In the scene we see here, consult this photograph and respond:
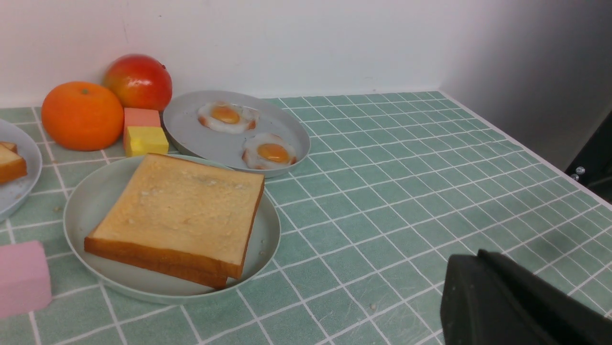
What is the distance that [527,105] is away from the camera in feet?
4.19

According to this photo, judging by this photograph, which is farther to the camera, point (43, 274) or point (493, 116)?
point (493, 116)

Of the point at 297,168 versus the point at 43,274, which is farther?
the point at 297,168

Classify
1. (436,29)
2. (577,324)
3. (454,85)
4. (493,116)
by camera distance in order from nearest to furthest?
(577,324) < (436,29) < (454,85) < (493,116)

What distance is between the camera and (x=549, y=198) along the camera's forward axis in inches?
26.95

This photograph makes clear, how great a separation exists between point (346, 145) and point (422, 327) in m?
0.30

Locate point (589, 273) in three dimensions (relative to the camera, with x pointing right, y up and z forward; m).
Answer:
(0.353, -0.120, 0.545)

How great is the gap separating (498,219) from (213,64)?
0.44m

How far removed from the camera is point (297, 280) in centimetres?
39.1

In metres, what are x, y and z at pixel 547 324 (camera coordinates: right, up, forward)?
(0.048, -0.029, 0.087)

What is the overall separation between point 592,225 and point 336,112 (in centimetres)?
42.5

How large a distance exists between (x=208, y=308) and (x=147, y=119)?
233 mm

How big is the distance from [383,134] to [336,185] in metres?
0.20

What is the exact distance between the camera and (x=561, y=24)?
1.08 m

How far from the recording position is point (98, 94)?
44.3 cm

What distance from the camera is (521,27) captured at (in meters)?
0.99

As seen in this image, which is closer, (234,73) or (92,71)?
(92,71)

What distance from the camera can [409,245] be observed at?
484 mm

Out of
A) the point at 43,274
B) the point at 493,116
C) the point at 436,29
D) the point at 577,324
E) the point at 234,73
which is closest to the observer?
the point at 577,324

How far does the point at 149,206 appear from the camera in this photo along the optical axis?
35.5cm

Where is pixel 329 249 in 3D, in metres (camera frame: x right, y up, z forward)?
(0.021, -0.073, 0.438)

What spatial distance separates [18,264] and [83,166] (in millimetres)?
165

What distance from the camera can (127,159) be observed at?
1.401ft
